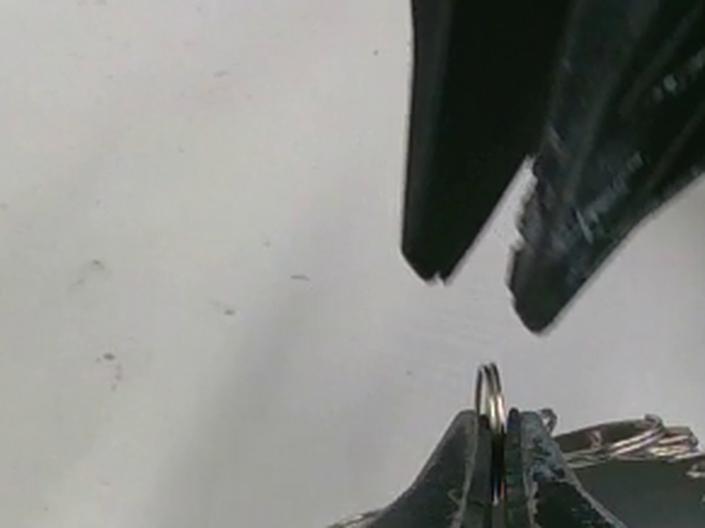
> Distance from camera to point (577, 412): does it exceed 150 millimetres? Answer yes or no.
Yes.
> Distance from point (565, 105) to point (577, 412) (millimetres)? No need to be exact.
198 millimetres.
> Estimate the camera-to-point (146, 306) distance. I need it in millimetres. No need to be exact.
343 millimetres.
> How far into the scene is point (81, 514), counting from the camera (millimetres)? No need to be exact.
286 millimetres.
